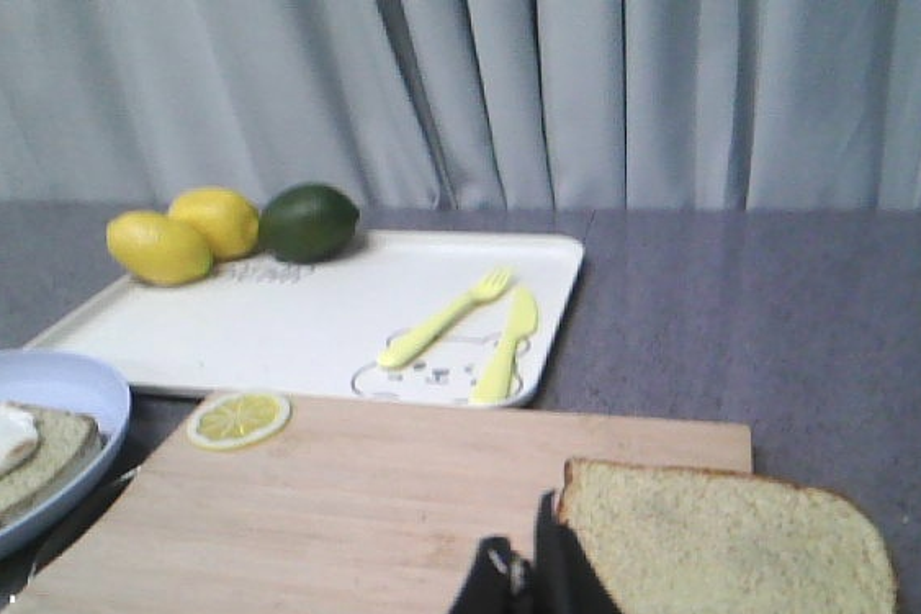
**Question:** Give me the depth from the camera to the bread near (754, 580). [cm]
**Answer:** 32.7 cm.

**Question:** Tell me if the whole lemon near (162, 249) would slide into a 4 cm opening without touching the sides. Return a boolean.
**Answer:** False

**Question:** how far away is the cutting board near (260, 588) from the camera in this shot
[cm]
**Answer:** 36.8 cm.

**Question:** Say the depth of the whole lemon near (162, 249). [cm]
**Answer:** 65.5 cm.

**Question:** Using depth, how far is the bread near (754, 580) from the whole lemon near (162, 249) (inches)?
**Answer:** 21.1 in.

